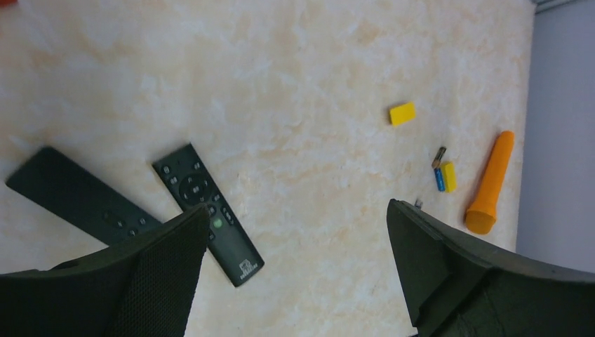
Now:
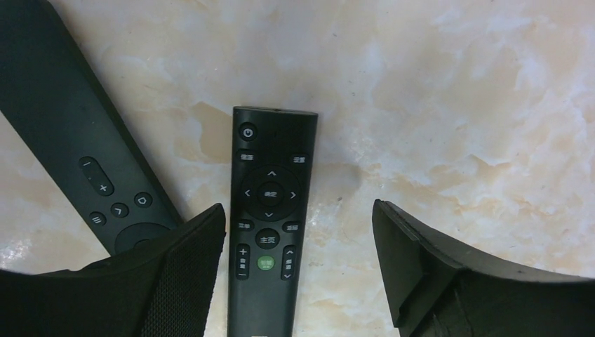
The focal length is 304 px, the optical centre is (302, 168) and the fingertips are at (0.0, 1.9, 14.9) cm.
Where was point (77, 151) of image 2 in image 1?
[98, 210]
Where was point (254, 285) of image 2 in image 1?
[220, 238]
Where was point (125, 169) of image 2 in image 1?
[126, 209]
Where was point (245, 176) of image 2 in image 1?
[179, 189]
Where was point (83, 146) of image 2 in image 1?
[100, 206]
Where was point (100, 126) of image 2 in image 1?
[103, 192]
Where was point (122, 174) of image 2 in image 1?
[126, 212]
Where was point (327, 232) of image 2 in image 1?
[241, 195]
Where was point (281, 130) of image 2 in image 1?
[180, 159]
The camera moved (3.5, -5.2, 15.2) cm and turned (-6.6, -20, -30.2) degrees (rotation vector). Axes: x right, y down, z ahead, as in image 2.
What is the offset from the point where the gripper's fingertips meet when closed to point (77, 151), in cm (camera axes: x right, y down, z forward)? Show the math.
In image 1: (98, 210)
Lens distortion: small
Without the rotation = (98, 210) rotated by (6.6, 20, 30.2) degrees = (236, 104)
Disparity in x = 236 − 77 = 159 px
Pixels from centre = 236 − 302 = -66 px
Depth = (focal length × move right − pixels from centre × move ahead) ÷ disparity = (304 × 3.5 − (-66) × 15.2) ÷ 159 = (1064 − (-1003.2)) ÷ 159 = 2067.2 ÷ 159 = 13.0 cm
Right of the camera ≈ -9.8 cm
Down from the camera ≈ -0.7 cm
Offset = (right, down, depth) − fingertips = (-9.8, -0.7, 13.0) − (0.0, 1.9, 14.9) = (-9.8, -2.6, -1.9) cm
Would closing now pinch that exact spot? no
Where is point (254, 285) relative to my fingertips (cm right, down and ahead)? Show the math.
In image 1: (220, 238)
Lens distortion: small
Without the rotation = (220, 238) rotated by (6.6, 20, 30.2) degrees = (310, 180)
Disparity in y = 180 − 285 = -105 px
Pixels from centre = 180 − 168 = 12 px
Depth = (focal length × move down − pixels from centre × move ahead) ÷ disparity = (304 × (-5.2) − 12 × 15.2) ÷ (-105) = (-1580.8 − 182.4) ÷ (-105) = -1763.2 ÷ (-105) = 16.8 cm
Right of the camera = (x − centre x) × depth ÷ focal length = (254 − 302) × 16.8 ÷ 304 = -2.7 cm
Down from the camera = (y − centre y) × depth ÷ focal length = (285 − 168) × 16.8 ÷ 304 = 6.5 cm
Offset = (right, down, depth) − fingertips = (-2.7, 6.5, 16.8) − (0.0, 1.9, 14.9) = (-2.7, 4.6, 1.9) cm
Would closing now pinch that exact spot? no
